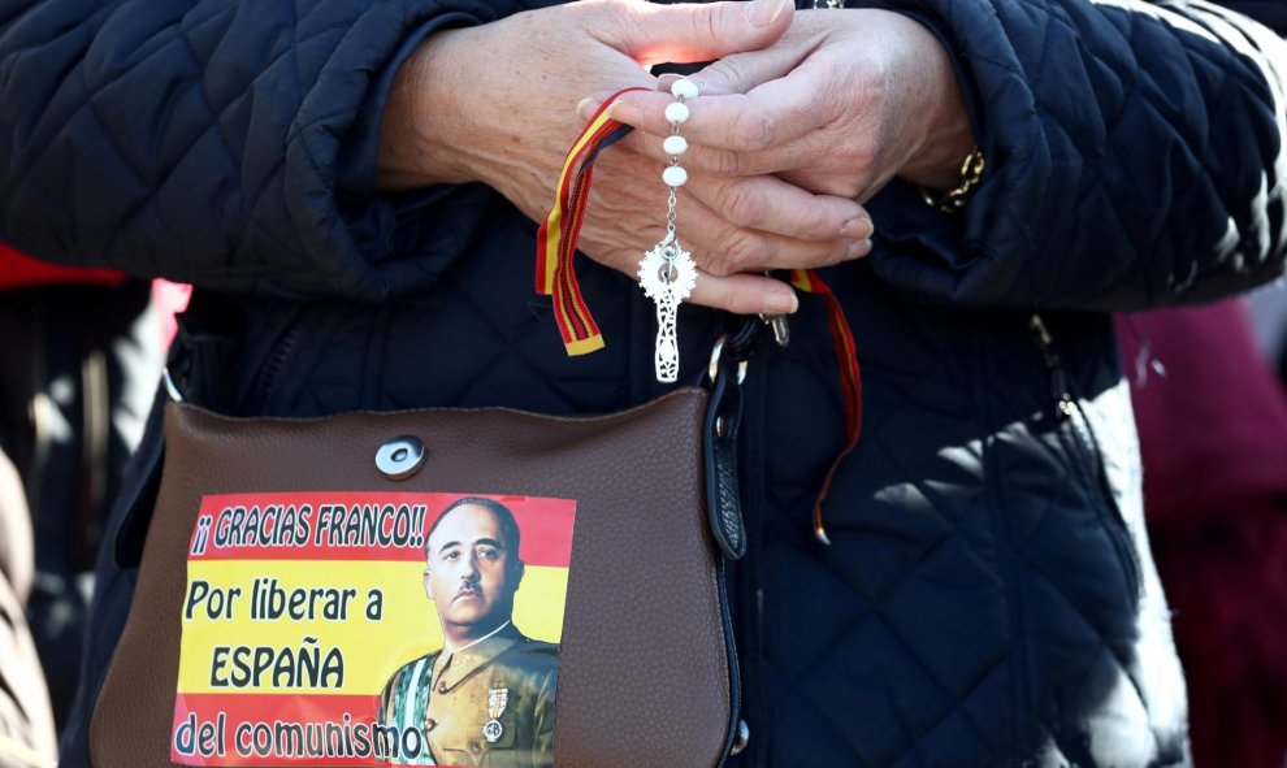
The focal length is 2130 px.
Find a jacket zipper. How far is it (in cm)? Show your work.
Position in the image: (1086, 450)
Edges: (1034, 315), (1138, 595)
Apparent size = √((1138 - 1034)² + (595 - 315)²) = 299 px
True size ≈ 12.9 cm
Distance from the camera = focal length × true size / apparent size = 2130 × 12.9 / 299 = 91.9 cm
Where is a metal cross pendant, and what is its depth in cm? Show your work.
Position in the image: (667, 298)
Edges: (666, 382), (668, 233)
Apparent size = √((668 - 666)² + (382 - 233)²) = 149 px
True size ≈ 5.8 cm
Distance from the camera = focal length × true size / apparent size = 2130 × 5.8 / 149 = 82.9 cm
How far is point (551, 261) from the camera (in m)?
0.83
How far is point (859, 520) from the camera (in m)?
0.87
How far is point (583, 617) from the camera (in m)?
0.81
